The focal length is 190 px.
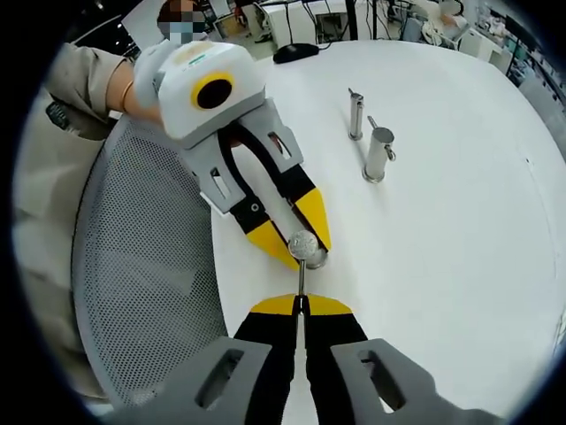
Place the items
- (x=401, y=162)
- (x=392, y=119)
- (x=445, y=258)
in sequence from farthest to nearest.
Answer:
(x=392, y=119) > (x=401, y=162) > (x=445, y=258)

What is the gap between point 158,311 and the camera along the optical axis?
0.156 metres

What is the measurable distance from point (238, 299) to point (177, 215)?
13.5 centimetres

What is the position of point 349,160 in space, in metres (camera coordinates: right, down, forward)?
(0.062, -0.061, 0.204)

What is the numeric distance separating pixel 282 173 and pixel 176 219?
0.557ft

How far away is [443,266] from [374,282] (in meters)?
0.079

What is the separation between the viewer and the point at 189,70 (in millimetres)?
63

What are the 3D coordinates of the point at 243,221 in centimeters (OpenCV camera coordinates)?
(-3.6, 0.6, 12.6)

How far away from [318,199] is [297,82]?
0.897ft

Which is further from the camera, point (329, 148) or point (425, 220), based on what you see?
point (329, 148)

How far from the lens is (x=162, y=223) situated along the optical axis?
7.48 inches

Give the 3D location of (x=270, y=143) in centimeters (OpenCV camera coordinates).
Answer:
(-1.9, -5.2, 13.2)

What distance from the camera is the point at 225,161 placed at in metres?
0.126

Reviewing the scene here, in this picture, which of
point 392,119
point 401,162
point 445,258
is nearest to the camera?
point 445,258

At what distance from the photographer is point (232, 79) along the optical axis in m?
0.082

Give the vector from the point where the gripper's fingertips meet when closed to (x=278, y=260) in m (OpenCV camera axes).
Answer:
(-0.022, -0.014, 0.057)

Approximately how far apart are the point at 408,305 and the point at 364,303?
0.045m

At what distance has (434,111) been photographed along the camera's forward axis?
0.204 m

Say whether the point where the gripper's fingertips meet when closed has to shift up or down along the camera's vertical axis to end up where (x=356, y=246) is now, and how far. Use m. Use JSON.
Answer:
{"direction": "up", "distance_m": 0.030}

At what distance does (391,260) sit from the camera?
0.518 ft

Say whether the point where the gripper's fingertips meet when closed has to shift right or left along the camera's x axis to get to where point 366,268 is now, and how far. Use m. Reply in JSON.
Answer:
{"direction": "right", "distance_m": 0.062}

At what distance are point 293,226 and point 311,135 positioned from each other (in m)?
0.123

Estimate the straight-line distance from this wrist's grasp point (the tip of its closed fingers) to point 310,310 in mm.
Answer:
42

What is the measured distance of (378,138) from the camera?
0.436ft

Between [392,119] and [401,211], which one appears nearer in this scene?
[401,211]

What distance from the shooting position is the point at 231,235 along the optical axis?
204 mm

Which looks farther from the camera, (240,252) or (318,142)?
(318,142)
